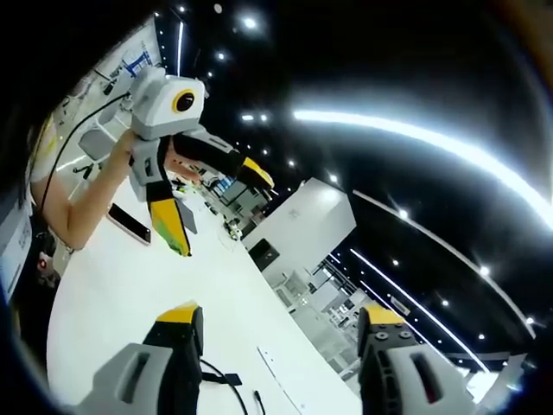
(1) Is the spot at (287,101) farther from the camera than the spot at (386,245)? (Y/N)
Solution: N
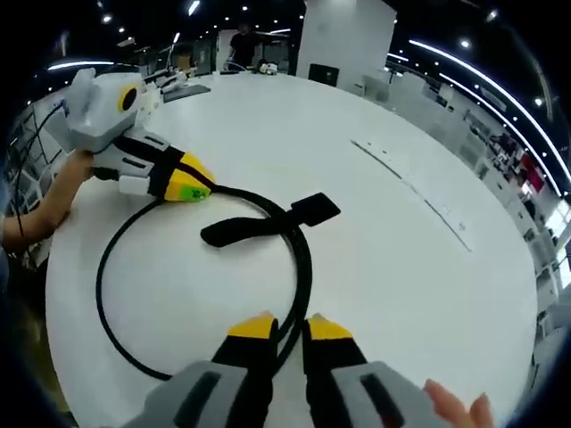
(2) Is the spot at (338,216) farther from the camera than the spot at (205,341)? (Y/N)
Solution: Y
